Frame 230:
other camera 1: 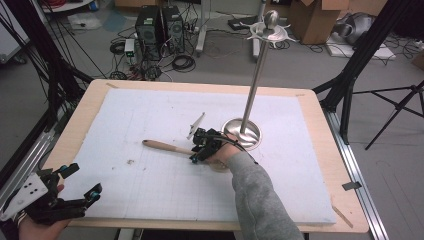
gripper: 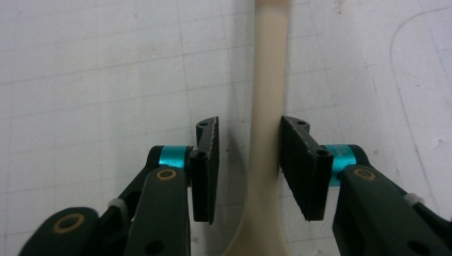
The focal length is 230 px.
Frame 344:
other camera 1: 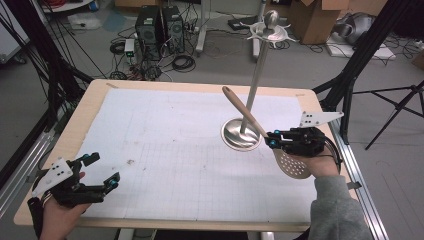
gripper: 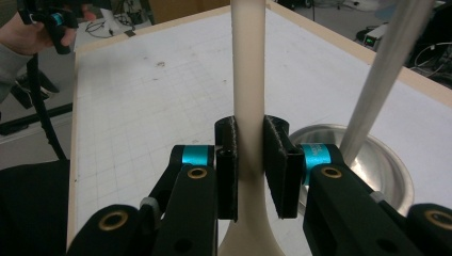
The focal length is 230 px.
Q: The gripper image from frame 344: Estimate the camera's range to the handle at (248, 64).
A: Approximately 9.2 cm.
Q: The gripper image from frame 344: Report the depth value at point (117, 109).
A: Maybe 39.4 cm.
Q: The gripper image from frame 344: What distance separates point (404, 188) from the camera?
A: It's about 24.5 cm away.
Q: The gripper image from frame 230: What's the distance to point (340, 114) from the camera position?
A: About 11.2 cm.
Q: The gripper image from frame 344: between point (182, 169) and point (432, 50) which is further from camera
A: Point (432, 50), it's more distant.
